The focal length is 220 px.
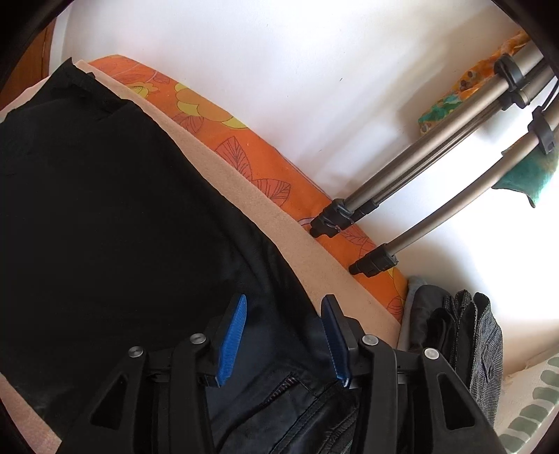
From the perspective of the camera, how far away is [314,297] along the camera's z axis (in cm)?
18.5

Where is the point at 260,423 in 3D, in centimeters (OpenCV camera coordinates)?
(-1.4, 11.5, 10.0)

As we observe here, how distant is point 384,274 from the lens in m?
0.255

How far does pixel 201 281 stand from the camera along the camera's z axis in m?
0.133

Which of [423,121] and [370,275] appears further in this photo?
[370,275]

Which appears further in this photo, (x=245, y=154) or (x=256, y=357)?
(x=245, y=154)

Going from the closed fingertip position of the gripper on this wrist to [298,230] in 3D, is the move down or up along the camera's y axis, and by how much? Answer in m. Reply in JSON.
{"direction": "up", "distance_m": 0.049}

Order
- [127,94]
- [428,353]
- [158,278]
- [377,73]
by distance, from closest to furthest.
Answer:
[428,353], [158,278], [377,73], [127,94]

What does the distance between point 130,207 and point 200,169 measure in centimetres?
8.3

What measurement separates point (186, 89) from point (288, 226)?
0.273m

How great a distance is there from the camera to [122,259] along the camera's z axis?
0.363ft

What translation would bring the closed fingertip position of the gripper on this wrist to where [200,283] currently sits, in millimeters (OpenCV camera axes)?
(-55, -10, 2)

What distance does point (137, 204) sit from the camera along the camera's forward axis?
0.420 ft

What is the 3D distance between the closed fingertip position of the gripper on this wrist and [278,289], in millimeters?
20

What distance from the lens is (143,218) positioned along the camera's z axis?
12.7 centimetres

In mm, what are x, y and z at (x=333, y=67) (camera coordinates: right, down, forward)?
(50, -175, 157)

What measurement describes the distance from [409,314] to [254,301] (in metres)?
0.204

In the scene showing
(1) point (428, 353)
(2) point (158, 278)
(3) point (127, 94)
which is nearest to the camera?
(1) point (428, 353)

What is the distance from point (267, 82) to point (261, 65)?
2.5 centimetres

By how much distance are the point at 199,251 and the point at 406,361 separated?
0.135 m

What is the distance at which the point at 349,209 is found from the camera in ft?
0.602

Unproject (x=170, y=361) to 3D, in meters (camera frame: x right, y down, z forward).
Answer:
(-0.043, 0.045, 0.065)

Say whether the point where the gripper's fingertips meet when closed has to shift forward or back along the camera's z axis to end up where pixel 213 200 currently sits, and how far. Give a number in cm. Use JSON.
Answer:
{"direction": "forward", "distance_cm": 2.1}

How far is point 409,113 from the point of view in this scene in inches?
5.98

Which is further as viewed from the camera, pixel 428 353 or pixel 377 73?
pixel 377 73

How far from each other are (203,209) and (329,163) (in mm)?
160

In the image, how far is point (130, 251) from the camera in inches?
4.54
